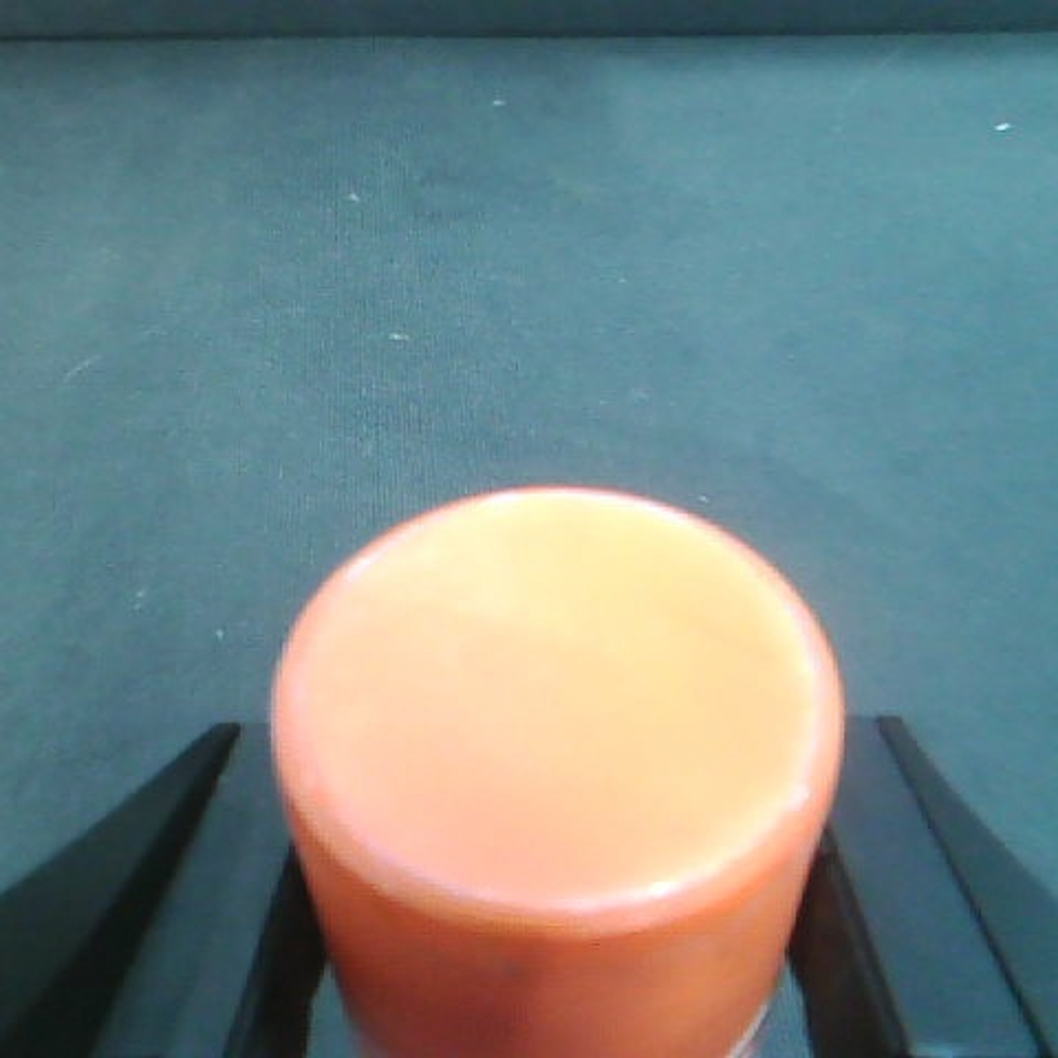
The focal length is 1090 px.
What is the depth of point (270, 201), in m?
0.627
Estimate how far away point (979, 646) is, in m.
0.445
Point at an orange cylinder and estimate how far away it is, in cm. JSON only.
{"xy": [556, 717], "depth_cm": 8.9}
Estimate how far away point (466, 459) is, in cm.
50.3
